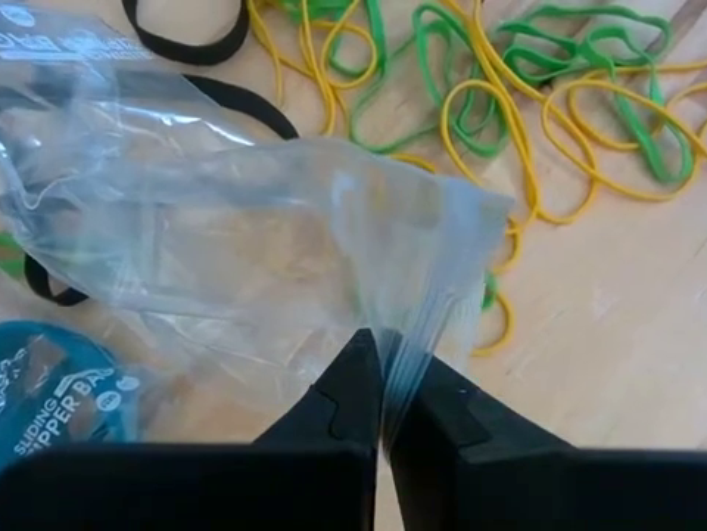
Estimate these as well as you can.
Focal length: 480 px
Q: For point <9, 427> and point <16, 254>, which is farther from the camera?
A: Point <16, 254>.
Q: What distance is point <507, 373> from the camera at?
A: 19.7 centimeters.
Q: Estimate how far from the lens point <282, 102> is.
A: 22.1 centimeters.
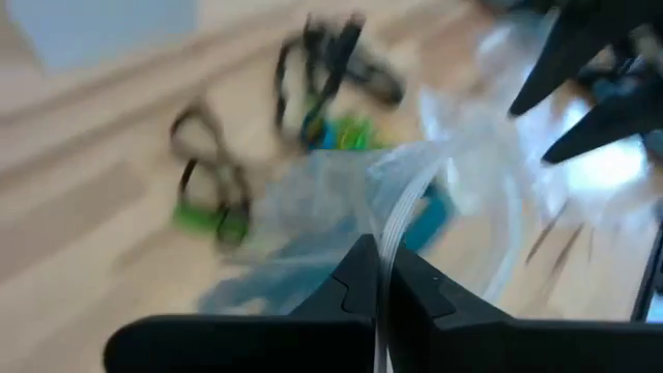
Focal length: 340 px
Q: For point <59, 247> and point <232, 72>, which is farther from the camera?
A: Point <232, 72>.
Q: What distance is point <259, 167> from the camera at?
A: 34.7 centimeters.
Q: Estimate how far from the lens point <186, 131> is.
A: 34.1 centimeters.
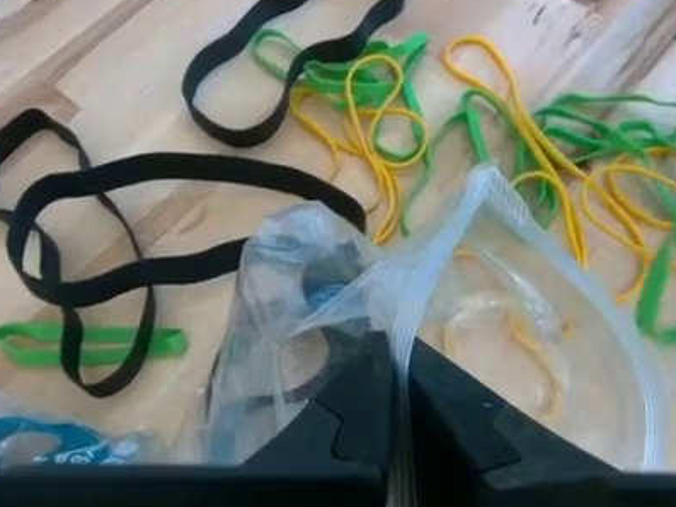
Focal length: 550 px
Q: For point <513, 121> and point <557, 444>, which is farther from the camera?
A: Point <513, 121>.
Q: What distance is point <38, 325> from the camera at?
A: 23.0 centimeters.
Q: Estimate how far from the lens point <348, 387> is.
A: 7.6 centimeters.
